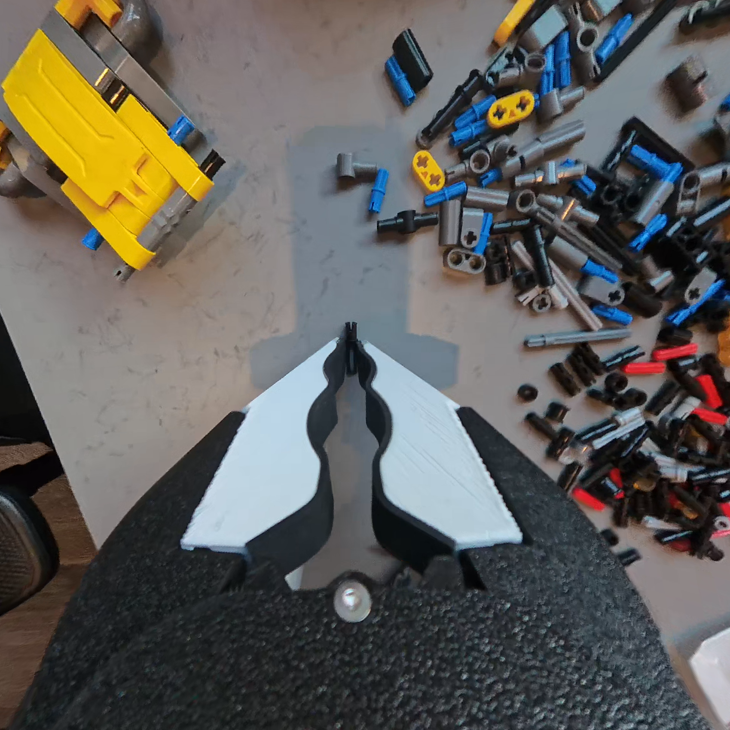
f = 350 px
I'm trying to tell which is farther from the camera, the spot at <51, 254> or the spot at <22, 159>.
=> the spot at <51, 254>
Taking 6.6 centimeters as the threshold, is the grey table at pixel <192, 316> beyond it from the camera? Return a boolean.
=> true
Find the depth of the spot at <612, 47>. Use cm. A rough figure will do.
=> 13 centimeters
